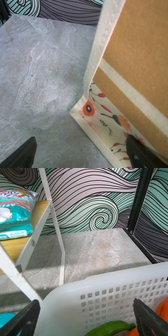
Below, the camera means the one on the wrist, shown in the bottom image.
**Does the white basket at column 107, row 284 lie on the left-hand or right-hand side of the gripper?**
I'd say right.

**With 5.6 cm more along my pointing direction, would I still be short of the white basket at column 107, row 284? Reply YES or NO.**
NO

